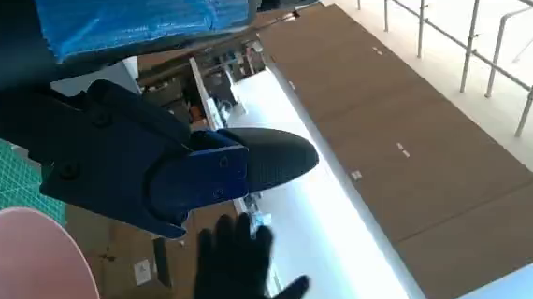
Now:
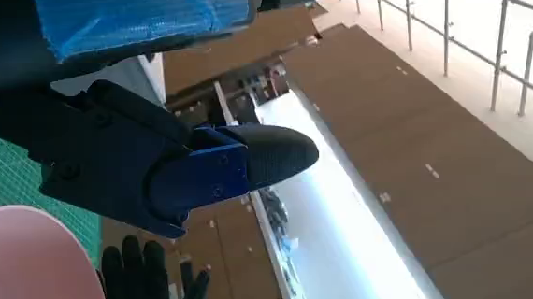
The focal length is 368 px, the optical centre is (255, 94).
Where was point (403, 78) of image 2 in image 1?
[379, 59]
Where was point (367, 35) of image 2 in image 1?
[345, 14]
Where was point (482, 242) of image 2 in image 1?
[446, 218]
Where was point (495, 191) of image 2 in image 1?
[460, 169]
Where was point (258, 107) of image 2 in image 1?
[234, 85]
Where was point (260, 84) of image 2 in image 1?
[236, 61]
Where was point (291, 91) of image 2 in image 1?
[267, 68]
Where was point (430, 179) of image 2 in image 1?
[400, 158]
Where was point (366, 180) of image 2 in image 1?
[339, 158]
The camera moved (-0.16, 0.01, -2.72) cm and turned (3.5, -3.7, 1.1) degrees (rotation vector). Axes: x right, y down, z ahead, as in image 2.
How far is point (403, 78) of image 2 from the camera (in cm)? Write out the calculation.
In image 1: (379, 59)
Lens distortion: small
Without the rotation = (379, 59) rotated by (-3.5, 3.7, -1.1) degrees = (405, 78)
Parallax in x = 405 - 403 = 2 px, too small to triangulate
Estimated depth: about 300.8 cm
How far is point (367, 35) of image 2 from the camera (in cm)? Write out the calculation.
In image 1: (345, 14)
Lens distortion: small
Without the rotation = (345, 14) rotated by (-3.5, 3.7, -1.1) degrees = (368, 34)
Parallax in x = 368 - 367 = 1 px, too small to triangulate
Estimated depth: about 370.9 cm
